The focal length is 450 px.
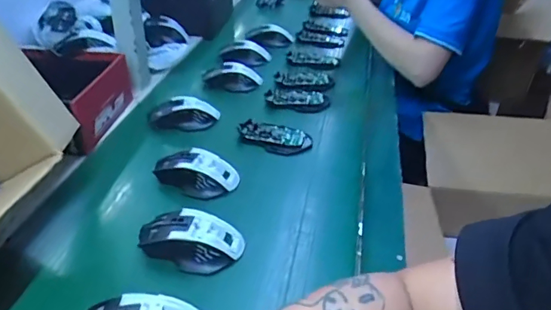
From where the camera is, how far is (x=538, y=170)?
97.3cm

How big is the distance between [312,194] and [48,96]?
369mm

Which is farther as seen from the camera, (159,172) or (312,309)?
(159,172)

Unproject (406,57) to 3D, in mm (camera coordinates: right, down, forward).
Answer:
(252, -188, 861)

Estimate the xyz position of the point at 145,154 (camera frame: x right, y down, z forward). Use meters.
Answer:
(-0.206, -0.001, 0.711)

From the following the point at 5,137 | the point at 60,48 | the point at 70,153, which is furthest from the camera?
the point at 60,48

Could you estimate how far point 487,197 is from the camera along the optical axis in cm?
83.8

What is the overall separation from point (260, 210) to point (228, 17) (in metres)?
0.74

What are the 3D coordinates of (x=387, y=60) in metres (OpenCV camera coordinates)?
(0.223, -0.187, 0.892)

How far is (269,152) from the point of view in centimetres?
67.1

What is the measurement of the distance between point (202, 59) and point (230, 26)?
0.536ft

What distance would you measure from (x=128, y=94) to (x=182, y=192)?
28.5cm

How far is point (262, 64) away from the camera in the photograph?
3.040ft

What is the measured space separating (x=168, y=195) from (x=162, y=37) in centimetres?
53.9

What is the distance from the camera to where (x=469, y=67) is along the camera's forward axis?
960mm

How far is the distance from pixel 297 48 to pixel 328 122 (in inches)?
12.00

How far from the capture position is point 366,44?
0.89 metres

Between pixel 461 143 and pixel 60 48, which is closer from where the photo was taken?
pixel 60 48

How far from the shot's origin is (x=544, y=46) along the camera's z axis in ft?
4.61

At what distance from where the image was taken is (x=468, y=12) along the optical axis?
2.784 feet

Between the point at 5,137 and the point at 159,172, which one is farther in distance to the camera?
the point at 159,172

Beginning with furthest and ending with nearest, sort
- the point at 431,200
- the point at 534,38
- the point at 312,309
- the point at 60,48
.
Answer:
1. the point at 534,38
2. the point at 431,200
3. the point at 60,48
4. the point at 312,309

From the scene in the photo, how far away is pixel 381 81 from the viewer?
909 mm
